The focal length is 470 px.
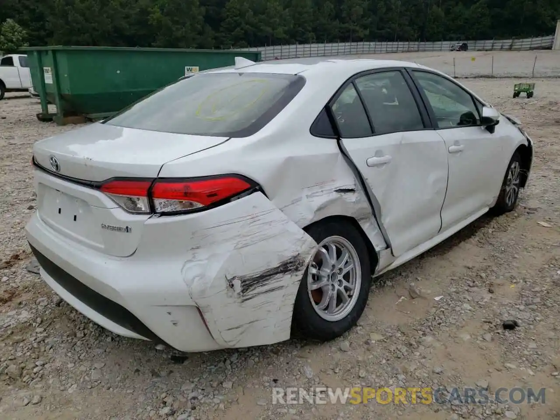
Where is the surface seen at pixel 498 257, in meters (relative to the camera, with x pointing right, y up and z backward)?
(1.79, -0.38, -3.81)

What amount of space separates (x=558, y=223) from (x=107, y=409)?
4147 mm

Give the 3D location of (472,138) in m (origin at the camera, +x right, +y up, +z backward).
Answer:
(1.50, 0.56, -3.65)

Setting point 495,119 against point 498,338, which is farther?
point 495,119

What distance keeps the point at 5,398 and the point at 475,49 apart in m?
89.6

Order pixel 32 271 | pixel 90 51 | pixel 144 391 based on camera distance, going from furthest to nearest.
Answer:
1. pixel 90 51
2. pixel 32 271
3. pixel 144 391

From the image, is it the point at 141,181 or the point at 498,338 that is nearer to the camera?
the point at 141,181

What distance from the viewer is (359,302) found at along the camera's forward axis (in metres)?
2.83

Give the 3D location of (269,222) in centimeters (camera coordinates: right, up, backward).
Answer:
(-5, -6, -216)

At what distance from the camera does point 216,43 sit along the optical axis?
248 feet

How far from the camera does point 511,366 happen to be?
2.51 m

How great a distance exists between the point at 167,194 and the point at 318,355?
1.29m

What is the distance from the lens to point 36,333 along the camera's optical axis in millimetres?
2873

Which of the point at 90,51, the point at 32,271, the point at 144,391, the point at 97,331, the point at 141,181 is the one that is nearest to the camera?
the point at 141,181

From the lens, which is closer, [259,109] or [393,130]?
[259,109]

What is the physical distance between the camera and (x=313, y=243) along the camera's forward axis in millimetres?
2332

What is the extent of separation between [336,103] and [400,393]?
5.27 feet

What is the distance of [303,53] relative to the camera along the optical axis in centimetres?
7250

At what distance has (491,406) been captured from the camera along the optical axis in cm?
226

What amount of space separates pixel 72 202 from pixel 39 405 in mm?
1019

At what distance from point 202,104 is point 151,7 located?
70.2 metres

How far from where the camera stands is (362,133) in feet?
9.17

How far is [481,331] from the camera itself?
283 centimetres
